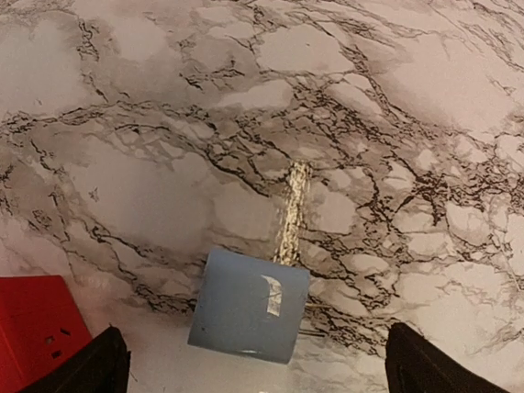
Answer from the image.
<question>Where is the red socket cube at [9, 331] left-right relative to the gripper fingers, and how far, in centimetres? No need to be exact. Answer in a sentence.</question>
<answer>To line the gripper up with the red socket cube at [9, 331], it needs to move 8 centimetres left.</answer>
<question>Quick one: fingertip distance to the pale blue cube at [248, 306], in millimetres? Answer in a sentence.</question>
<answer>The separation between the fingertips and the pale blue cube at [248, 306] measures 21 millimetres.</answer>
